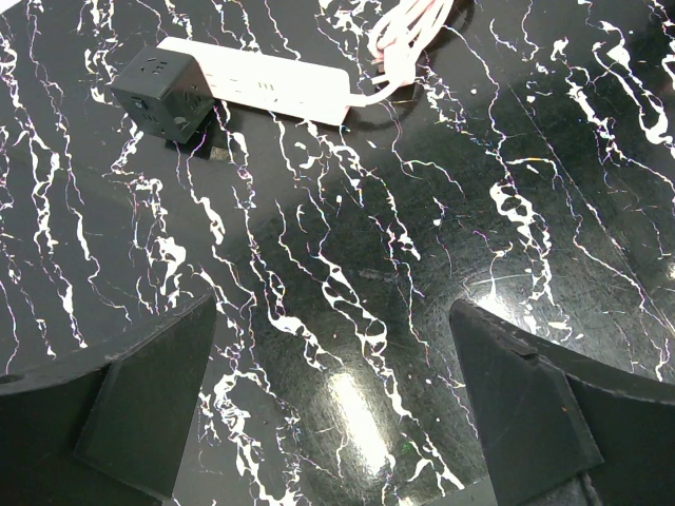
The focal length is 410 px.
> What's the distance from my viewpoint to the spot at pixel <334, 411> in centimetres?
34.4
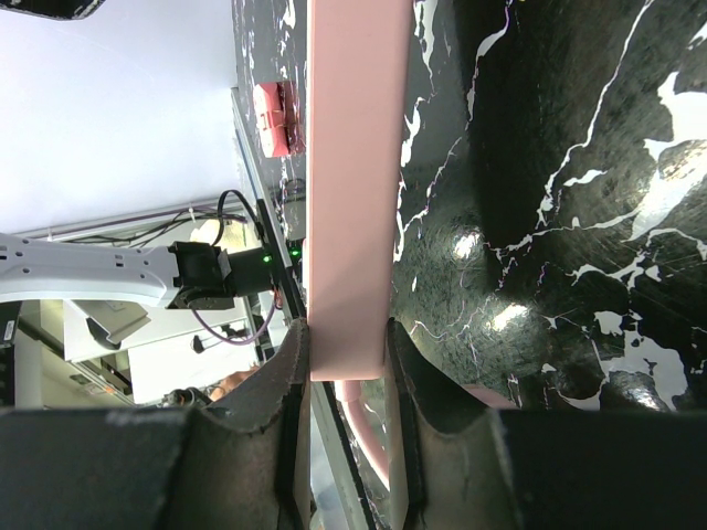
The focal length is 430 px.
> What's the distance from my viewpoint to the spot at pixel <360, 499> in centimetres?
46.1
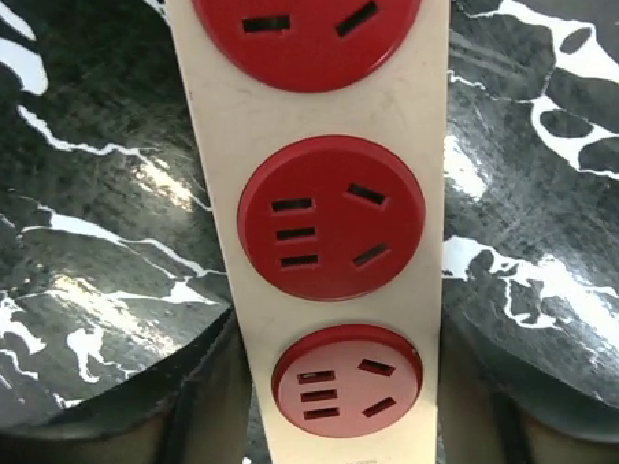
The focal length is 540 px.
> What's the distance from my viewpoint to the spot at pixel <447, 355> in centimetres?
12.2
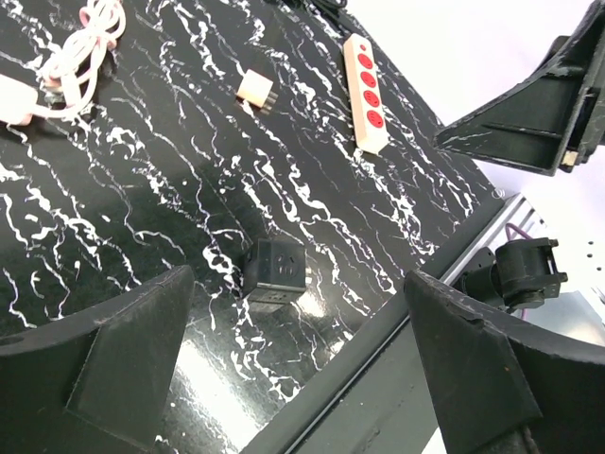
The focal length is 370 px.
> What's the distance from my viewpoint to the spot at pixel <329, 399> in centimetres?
44.2
